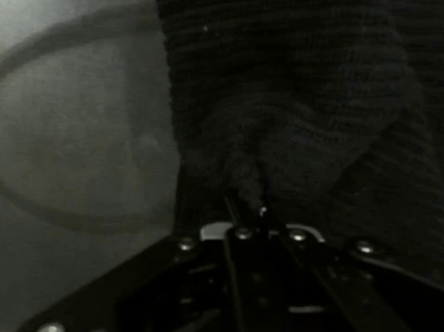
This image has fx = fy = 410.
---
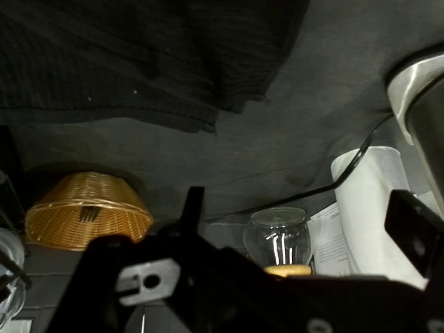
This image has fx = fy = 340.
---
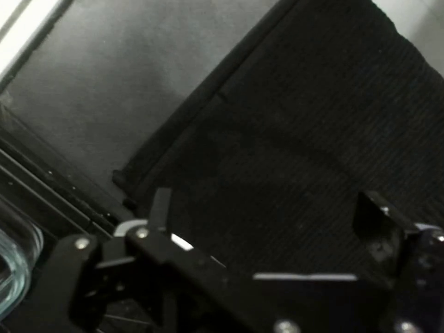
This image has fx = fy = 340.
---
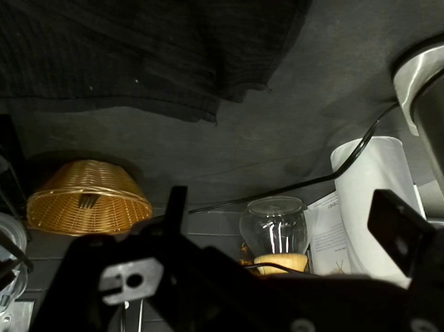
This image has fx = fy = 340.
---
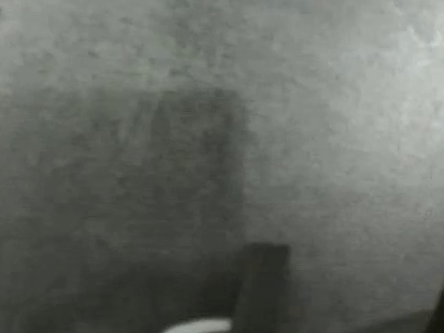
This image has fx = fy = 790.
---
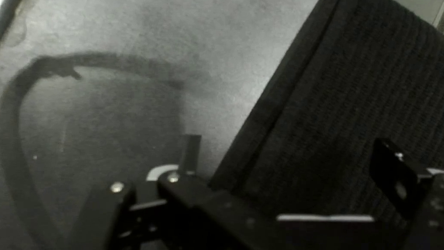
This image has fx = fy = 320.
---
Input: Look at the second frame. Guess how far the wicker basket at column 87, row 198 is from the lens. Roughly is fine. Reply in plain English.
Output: The scene depth at the wicker basket at column 87, row 198 is 15 inches.
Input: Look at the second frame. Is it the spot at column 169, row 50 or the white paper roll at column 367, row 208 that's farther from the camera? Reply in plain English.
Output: Depth comparison of the spot at column 169, row 50 and the white paper roll at column 367, row 208: the farther is the white paper roll at column 367, row 208.
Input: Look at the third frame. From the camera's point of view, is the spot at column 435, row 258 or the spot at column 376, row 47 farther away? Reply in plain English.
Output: Of the spot at column 376, row 47 and the spot at column 435, row 258, the one with the larger depth is the spot at column 376, row 47.
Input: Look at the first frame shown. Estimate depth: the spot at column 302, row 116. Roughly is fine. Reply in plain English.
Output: The spot at column 302, row 116 has a depth from the camera of 6 inches.
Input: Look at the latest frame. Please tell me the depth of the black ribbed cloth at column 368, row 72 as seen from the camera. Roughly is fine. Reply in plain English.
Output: Looking through the camera, the black ribbed cloth at column 368, row 72 is about 7 inches away.
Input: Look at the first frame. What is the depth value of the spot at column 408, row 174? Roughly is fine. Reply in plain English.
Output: The distance between the lens and the spot at column 408, row 174 is 8 inches.
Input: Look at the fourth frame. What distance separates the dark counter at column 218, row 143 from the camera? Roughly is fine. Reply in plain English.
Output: The dark counter at column 218, row 143 is at a depth of 15 inches.
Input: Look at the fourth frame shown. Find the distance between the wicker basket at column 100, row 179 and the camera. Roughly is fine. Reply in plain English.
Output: Looking through the camera, the wicker basket at column 100, row 179 is about 16 inches away.
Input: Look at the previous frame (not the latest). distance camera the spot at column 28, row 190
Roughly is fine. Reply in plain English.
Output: Relative to the camera, the spot at column 28, row 190 sits at a depth of 6 inches.
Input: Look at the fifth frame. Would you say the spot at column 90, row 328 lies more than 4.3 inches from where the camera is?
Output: yes
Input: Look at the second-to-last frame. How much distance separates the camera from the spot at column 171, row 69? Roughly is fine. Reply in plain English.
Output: Measured from the camera, the spot at column 171, row 69 is 6 inches away.
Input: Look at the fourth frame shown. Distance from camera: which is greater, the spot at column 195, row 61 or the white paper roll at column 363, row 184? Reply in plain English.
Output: For the spot at column 195, row 61 versus the white paper roll at column 363, row 184, the deeper object is the white paper roll at column 363, row 184.
